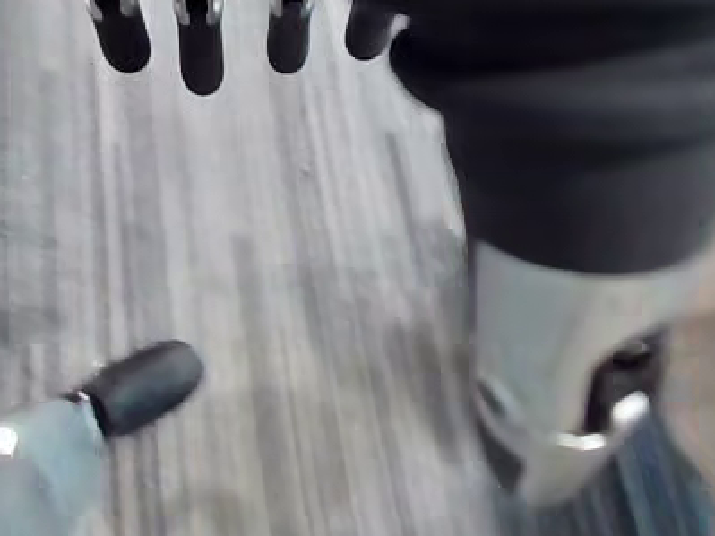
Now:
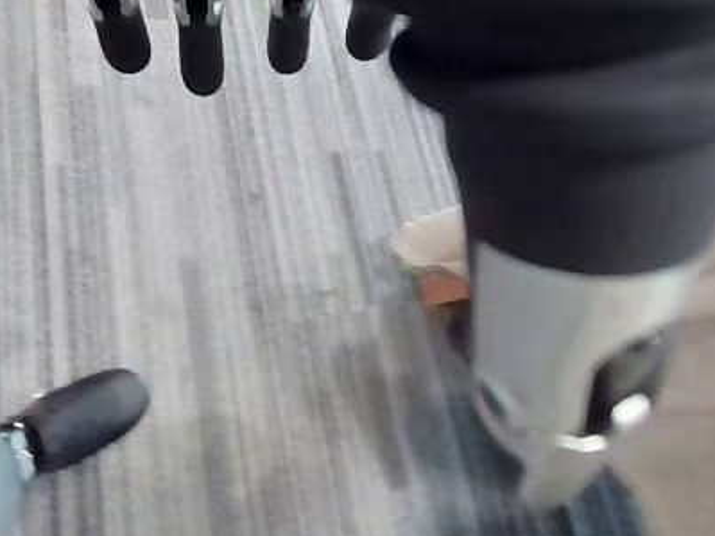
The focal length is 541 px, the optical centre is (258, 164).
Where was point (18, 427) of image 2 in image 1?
[82, 396]
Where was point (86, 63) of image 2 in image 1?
hidden
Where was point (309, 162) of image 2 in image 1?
[361, 141]
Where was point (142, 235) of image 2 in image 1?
[195, 212]
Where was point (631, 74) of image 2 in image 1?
on the gripper
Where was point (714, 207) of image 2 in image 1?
on the gripper
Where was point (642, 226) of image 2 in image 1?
on the gripper
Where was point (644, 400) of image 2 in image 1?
on the gripper
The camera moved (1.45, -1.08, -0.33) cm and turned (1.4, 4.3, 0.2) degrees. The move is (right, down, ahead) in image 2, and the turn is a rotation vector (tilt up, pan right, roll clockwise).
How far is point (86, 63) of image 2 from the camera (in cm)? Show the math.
Match in image 1: hidden, so can't triangulate
Depth by eye ≈ 69.2 cm
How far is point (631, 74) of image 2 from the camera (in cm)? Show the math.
Match in image 1: it moves with the camera, so can't triangulate
Depth by eye ≈ 5.6 cm
